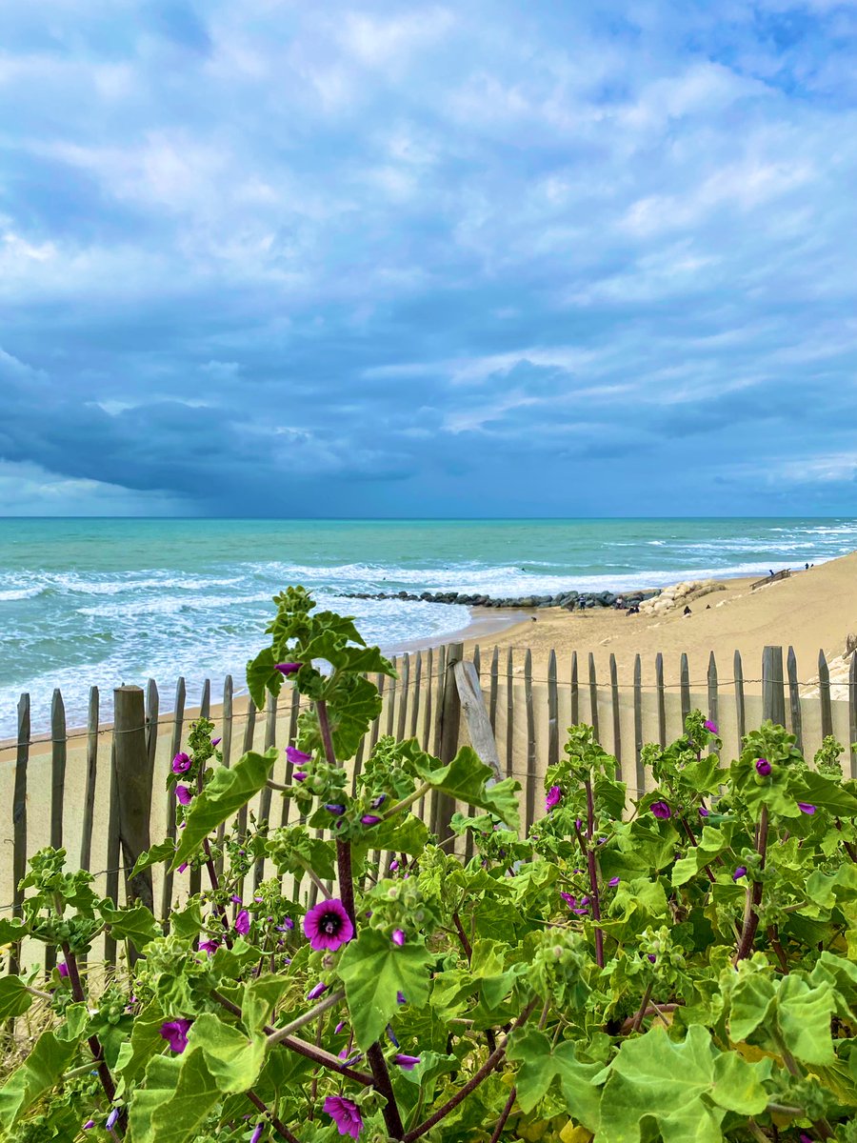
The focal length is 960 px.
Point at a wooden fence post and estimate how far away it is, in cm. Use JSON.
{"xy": [133, 788], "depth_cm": 317.4}
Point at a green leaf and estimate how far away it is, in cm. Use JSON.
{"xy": [382, 981], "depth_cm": 114.2}
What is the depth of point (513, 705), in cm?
426.4
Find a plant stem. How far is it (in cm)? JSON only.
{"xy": [93, 1038], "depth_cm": 142.3}
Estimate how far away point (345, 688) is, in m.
1.246
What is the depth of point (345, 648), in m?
1.229
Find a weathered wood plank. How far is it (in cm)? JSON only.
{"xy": [18, 818], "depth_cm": 305.2}
